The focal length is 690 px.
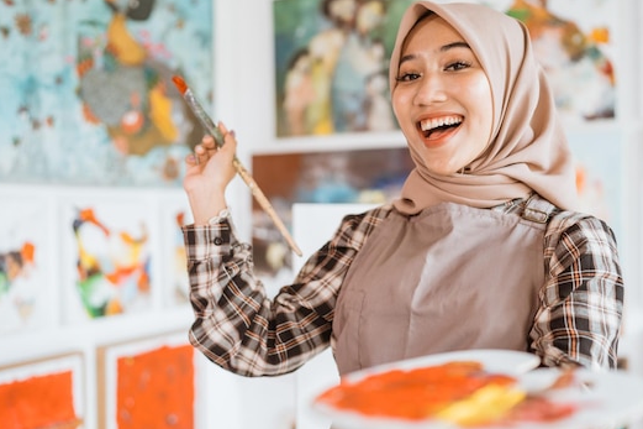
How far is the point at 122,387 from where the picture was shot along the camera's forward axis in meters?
2.00

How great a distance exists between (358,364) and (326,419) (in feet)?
1.40

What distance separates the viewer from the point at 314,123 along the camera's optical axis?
2.43 m

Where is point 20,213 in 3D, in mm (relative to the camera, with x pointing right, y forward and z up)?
(-742, 1733, 3)

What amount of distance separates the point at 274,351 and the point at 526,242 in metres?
0.43

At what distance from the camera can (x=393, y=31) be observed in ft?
7.44

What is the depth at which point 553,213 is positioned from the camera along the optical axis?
38.5 inches

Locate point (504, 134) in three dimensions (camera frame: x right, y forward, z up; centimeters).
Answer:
(28, 104, 12)

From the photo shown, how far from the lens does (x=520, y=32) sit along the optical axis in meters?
1.10

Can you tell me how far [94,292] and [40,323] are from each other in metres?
0.19

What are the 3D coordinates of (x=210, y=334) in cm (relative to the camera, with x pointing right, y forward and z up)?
(-17, 106, -18)

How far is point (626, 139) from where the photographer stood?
1.94 meters

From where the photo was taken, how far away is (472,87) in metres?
1.00

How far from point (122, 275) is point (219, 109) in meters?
0.74

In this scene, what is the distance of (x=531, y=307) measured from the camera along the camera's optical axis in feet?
2.96

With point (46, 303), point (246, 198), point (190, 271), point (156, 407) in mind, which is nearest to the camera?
point (190, 271)

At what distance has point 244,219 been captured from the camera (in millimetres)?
2575

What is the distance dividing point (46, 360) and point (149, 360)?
15.4 inches

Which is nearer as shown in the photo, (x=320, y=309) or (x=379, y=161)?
(x=320, y=309)

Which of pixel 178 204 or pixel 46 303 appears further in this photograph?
pixel 178 204

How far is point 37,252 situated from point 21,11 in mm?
596

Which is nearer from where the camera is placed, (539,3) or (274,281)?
(539,3)

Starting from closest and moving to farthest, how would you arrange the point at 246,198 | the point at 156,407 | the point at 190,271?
the point at 190,271, the point at 156,407, the point at 246,198
